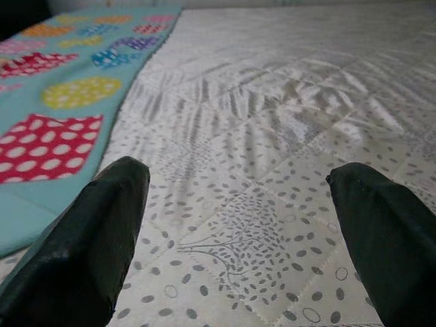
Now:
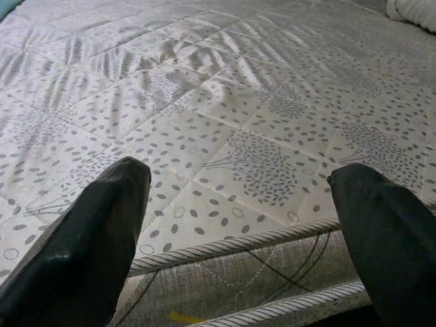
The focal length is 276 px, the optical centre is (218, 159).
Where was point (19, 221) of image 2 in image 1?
[174, 256]
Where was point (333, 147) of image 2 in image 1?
out of view
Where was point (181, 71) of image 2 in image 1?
[309, 111]
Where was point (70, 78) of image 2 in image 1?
[202, 115]
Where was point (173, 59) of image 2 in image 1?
[296, 99]
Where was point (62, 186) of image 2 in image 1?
[209, 224]
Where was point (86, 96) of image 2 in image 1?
[219, 133]
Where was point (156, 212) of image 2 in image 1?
[313, 268]
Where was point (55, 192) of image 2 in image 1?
[204, 230]
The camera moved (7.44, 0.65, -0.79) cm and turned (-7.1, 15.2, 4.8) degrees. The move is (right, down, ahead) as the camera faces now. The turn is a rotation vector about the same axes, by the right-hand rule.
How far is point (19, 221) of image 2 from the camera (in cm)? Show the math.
Same point in image 1: (174, 256)
Lens distortion: small
With the camera's turn undone = (174, 256) rotated by (7.1, -15.2, -4.8) degrees = (104, 231)
Disparity in x = 104 - 19 = 85 px
Pixels from centre = 104 - 218 = -114 px
Depth = (focal length * move right - pixels from centre * move ahead) / disparity = (276 * 7.44 - (-114) * (-0.79)) / 85 = (2053.44 - 90.06) / 85 = 1963.38 / 85 = 23.1 cm
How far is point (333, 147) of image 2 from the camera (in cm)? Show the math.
Same point in image 1: out of view, so can't triangulate
Depth ≈ 32.4 cm
